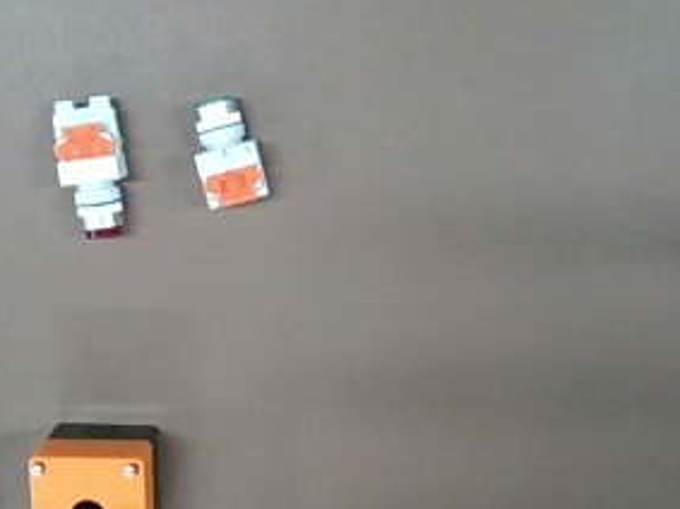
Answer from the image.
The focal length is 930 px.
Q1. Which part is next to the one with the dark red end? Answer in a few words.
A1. The part with the green end

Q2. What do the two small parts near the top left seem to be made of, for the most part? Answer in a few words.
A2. Mostly plastic

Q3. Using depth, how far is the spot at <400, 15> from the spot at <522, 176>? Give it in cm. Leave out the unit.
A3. 12.3

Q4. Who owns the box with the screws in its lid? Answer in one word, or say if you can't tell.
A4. Unknown

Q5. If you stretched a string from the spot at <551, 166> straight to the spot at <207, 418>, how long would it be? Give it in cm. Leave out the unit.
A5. 27.3

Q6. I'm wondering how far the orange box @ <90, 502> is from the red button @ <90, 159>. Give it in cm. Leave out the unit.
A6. 21.3

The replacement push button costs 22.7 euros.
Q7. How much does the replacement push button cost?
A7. The replacement push button costs 22.7 euros.

